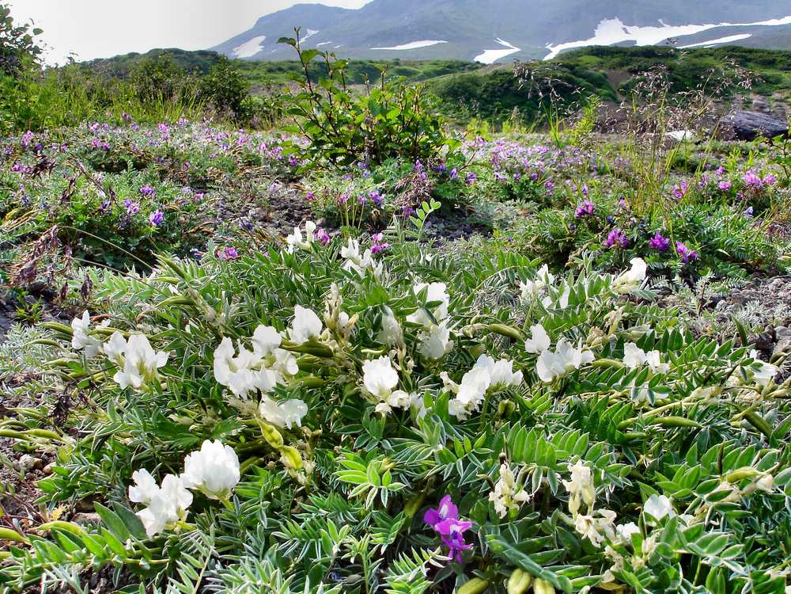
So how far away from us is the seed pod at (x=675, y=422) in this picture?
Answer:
30.9 cm
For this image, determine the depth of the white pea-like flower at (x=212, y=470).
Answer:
28.6 cm
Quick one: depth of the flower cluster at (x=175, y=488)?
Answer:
29.0 cm
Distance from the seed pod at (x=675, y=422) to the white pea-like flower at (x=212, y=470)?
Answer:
20.7 cm
